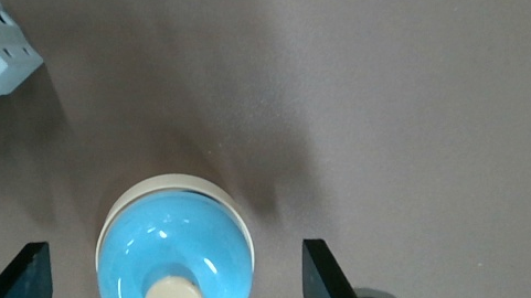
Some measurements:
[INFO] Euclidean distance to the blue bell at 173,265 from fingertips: 19 mm.
